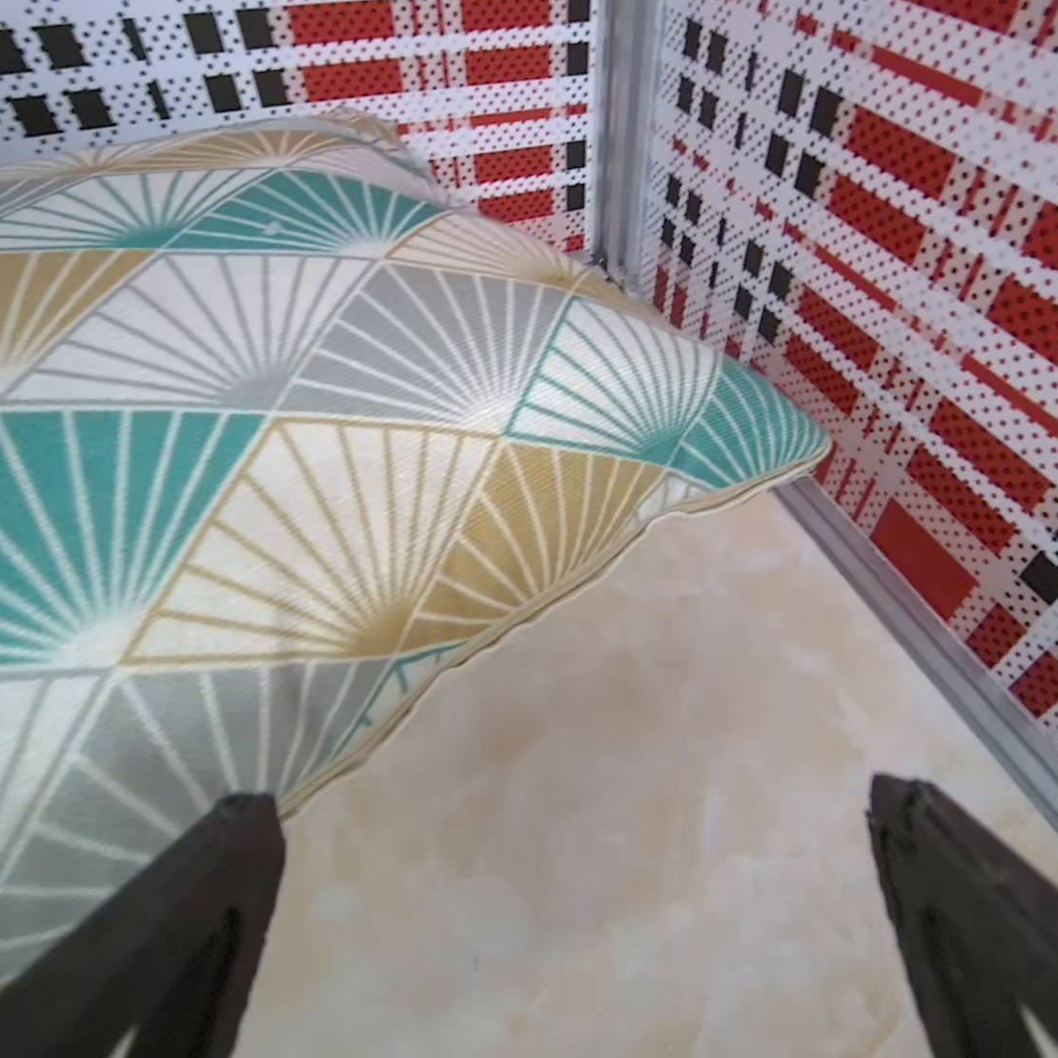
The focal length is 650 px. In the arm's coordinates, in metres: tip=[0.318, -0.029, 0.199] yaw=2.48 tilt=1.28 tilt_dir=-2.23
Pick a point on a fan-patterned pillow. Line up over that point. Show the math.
Fan-patterned pillow: at (143, 463)
Going straight down, the gripper lands at: (572, 1047)
Gap right in the image ~ -0.124 m
Gap up in the image ~ 0.099 m
Image right, in the arm's axes = (cos(yaw), sin(yaw)) = (cos(2.48), sin(2.48)) = (-0.789, 0.614)
Image up, in the arm's axes = (-sin(yaw), cos(yaw)) = (-0.614, -0.789)
Move = gap right * image right + gap up * image up = -0.124 * (-0.789, 0.614) + 0.099 * (-0.614, -0.789) = (0.037, -0.154) m
Target = tip + move = (0.318, -0.029) + (0.037, -0.154) = (0.355, -0.183) m
Length of the move = sqrt(0.037**2 + (-0.154)**2) = 0.158 m
Lined up to begin with (within 0.02 m)? 0.158 >= 0.02, so no
